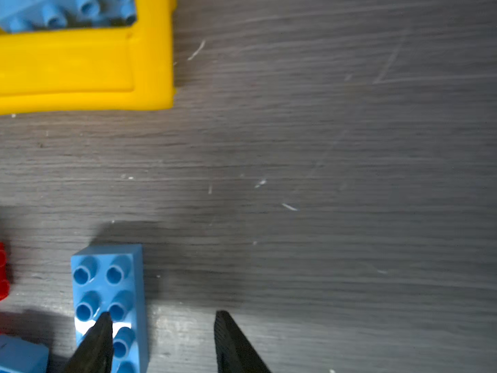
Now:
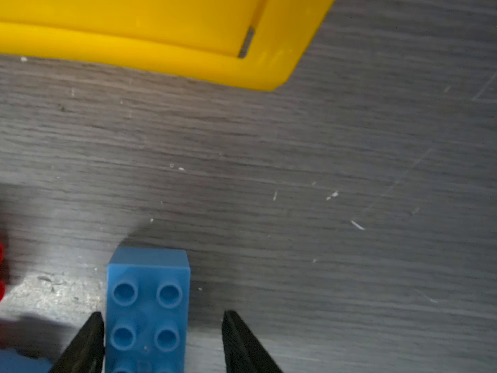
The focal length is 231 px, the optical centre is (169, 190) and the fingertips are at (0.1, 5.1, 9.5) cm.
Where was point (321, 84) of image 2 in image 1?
[233, 93]
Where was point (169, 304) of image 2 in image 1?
[114, 283]
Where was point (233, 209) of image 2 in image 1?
[176, 205]
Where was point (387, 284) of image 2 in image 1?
[330, 259]
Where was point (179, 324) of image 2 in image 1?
[126, 301]
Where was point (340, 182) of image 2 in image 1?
[266, 171]
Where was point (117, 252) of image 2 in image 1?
[86, 248]
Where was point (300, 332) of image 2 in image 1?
[253, 310]
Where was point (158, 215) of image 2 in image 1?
[117, 217]
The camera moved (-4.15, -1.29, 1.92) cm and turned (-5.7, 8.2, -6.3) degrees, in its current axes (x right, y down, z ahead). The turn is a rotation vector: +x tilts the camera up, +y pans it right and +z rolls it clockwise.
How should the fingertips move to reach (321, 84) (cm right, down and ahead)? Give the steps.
Same point in image 1: (233, 93)
Lens distortion: small
Without the rotation = (233, 93) rotated by (5.7, -8.2, 6.3) degrees = (212, 75)
Shift in x = 212 - 321 = -109 px
Pixels from centre = 212 - 169 = 43 px
Depth = (focal length * move right - pixels from centre * move ahead) / shift = (231 * (-4.15) - 43 * 1.92) / (-109) = (-958.65 - 82.56) / (-109) = -1041.21 / (-109) = 9.6 cm
Right of the camera: about 6.3 cm
Down from the camera: about -4.1 cm
Offset = (right, down, depth) - fingertips = (6.3, -4.1, 9.6) - (0.1, 5.1, 9.5) = (6.2, -9.2, 0.1) cm
Would closing now pinch that exact spot? no
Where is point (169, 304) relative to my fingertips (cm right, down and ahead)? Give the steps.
Same point in image 1: (114, 283)
Lens distortion: small
Without the rotation = (114, 283) rotated by (5.7, -8.2, 6.3) degrees = (71, 253)
Shift in x = 71 - 169 = -98 px
Pixels from centre = 71 - 169 = -98 px
Depth = (focal length * move right - pixels from centre * move ahead) / shift = (231 * (-4.15) - (-98) * 1.92) / (-98) = (-958.65 - (-188.16)) / (-98) = -770.49 / (-98) = 7.9 cm
Right of the camera: about 0.0 cm
Down from the camera: about 3.6 cm
Offset = (right, down, depth) - fingertips = (0.0, 3.6, 7.9) - (0.1, 5.1, 9.5) = (-0.1, -1.5, -1.6) cm
Would closing now pinch that exact spot? no
